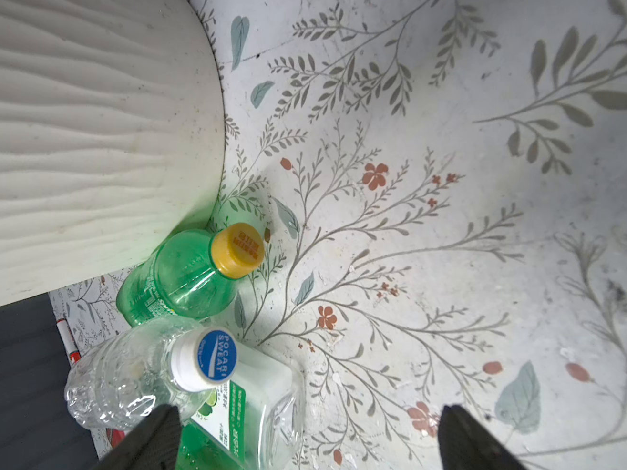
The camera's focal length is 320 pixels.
Question: In the image, should the yellow cap near [238, 251] move up or down to reach the white cap near [203, 358]?
Answer: Down.

Question: which direction does the white cap near [203, 358] have to move sideways to be centered in the pic?
Answer: Right.

Question: Given the green bottle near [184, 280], is the green-and-white label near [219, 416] down or up from it in the picture?
Answer: Down.

Question: Is the width of the yellow cap near [238, 251] too great for fingers that open to 65 millimetres? Return a boolean.
Answer: False

